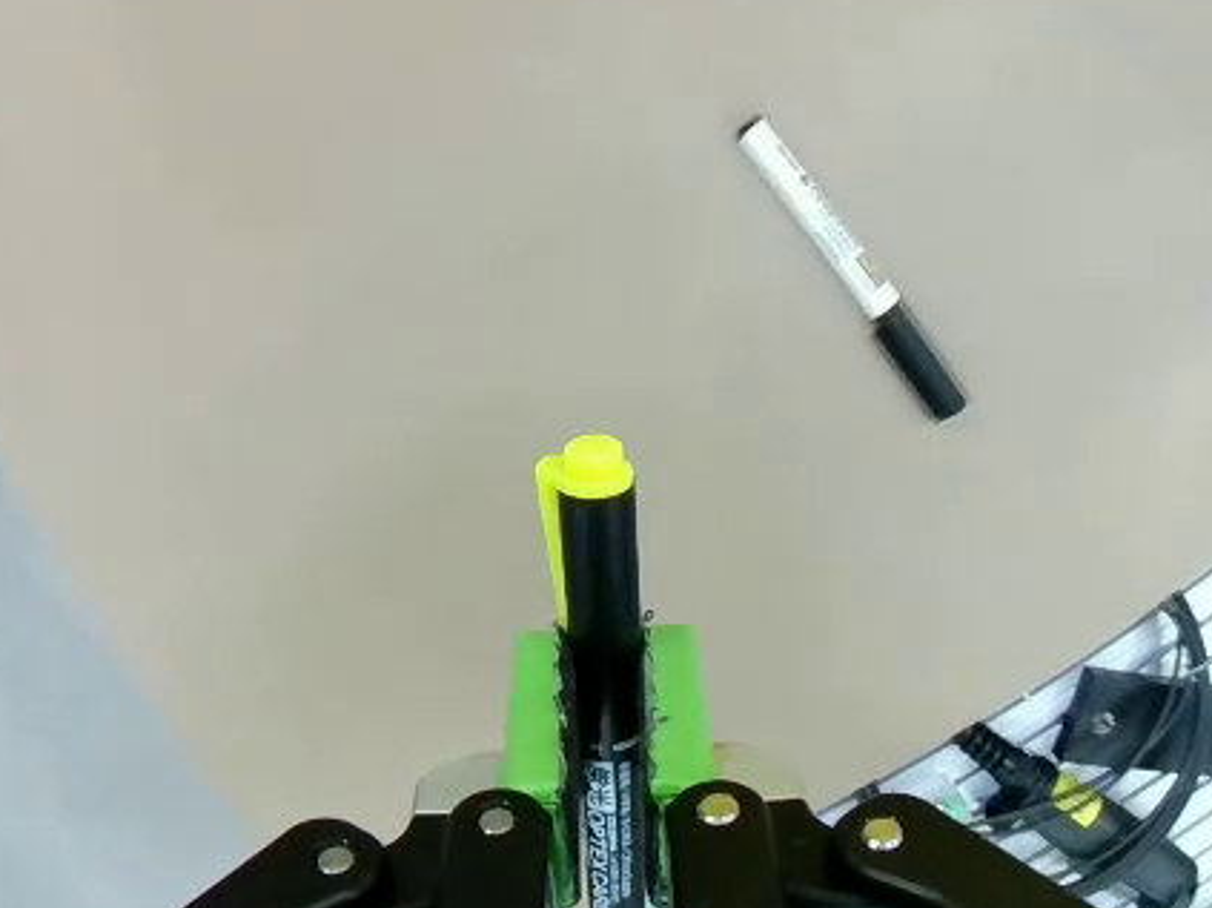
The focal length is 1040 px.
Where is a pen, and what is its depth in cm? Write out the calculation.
Position in the image: (903, 342)
Opposite edges: (751, 121), (955, 412)
Size in the image = √((955 − 751)² + (412 − 121)²) = 355 px
Real size ≈ 13.7 cm
Distance = focal length × real size / size in the image = 1040 × 13.7 / 355 = 40.1 cm
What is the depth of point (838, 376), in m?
0.394
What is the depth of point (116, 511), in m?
0.413
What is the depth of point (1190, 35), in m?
0.367
